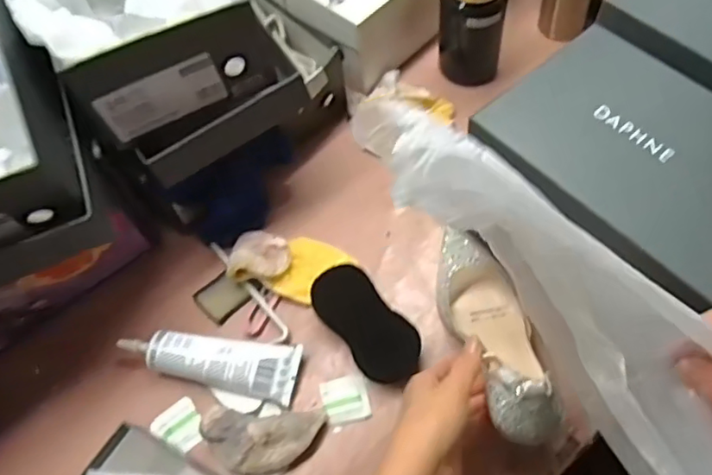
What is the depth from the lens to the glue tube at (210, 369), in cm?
57.0
